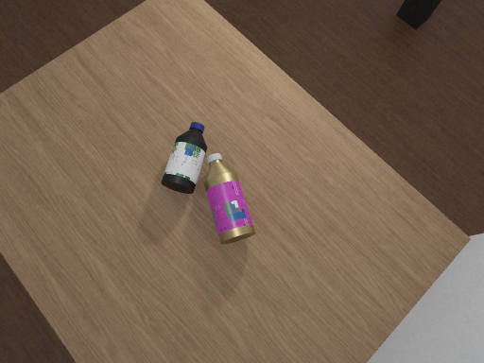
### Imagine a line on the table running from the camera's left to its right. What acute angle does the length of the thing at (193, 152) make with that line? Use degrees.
76 degrees

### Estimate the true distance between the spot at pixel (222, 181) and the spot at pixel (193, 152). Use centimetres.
8.4 centimeters

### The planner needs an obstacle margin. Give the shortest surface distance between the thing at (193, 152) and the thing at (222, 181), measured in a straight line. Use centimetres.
0.6 centimeters

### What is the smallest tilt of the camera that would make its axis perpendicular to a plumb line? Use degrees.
72 degrees

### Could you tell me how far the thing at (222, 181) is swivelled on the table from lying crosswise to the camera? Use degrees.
73 degrees

